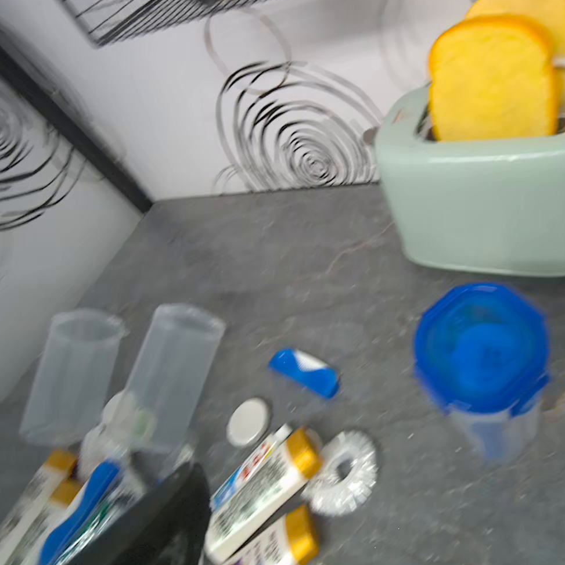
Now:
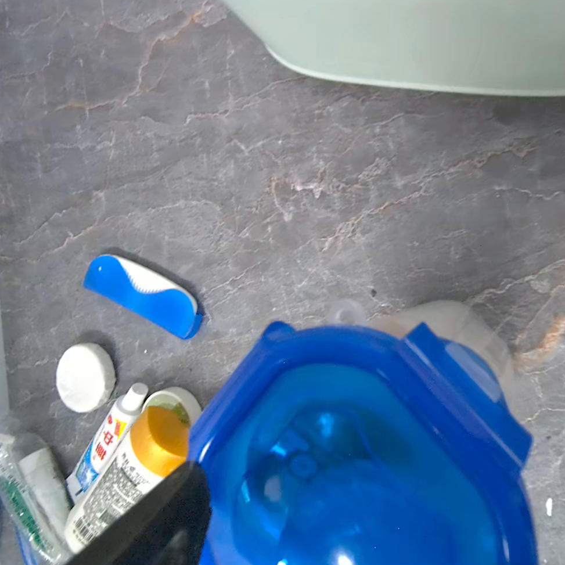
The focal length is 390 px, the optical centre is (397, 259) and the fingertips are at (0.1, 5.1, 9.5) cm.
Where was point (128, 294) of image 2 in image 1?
[294, 371]
